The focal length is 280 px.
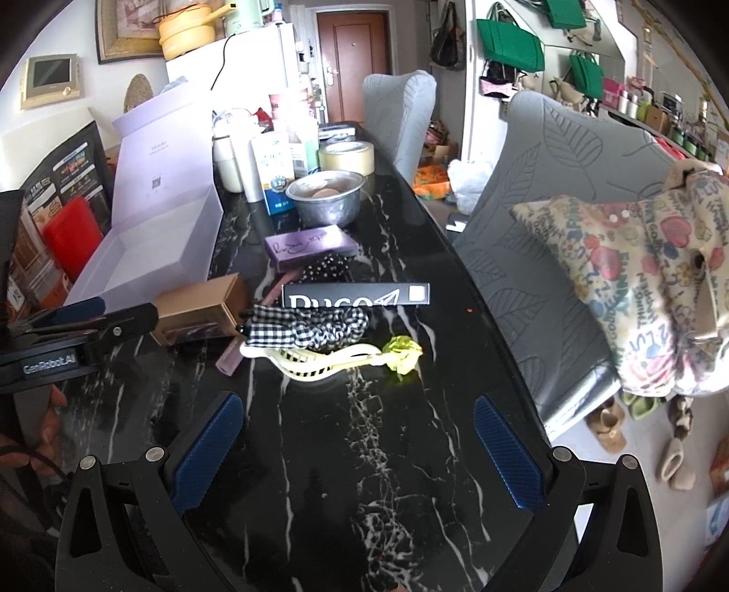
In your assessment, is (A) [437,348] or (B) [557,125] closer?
(A) [437,348]

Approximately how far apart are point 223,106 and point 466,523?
4.069 ft

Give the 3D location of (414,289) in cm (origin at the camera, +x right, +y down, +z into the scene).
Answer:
(4.6, -1.8, 22.6)

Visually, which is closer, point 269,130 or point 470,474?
point 470,474

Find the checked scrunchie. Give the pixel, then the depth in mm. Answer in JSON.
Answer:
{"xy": [315, 330], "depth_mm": 202}

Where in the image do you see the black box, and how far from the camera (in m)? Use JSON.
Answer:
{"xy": [356, 295], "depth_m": 0.219}

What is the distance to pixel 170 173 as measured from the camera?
362mm

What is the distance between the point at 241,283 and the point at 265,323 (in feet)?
0.188

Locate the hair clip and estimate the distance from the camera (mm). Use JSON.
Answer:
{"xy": [315, 360], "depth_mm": 200}

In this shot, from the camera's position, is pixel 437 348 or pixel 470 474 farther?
pixel 437 348

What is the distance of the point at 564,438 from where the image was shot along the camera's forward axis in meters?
0.725

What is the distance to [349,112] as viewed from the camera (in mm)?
3140

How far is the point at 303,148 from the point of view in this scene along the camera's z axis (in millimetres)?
437

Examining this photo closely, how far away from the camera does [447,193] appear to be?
1794 millimetres

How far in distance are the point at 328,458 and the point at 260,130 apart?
454mm

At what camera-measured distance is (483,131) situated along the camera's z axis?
1.532 meters

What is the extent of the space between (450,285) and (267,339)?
0.181 m

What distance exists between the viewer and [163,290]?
24.7cm

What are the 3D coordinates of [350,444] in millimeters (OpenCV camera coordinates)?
(-5, 89, 173)

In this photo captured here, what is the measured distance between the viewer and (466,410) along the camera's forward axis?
0.183m
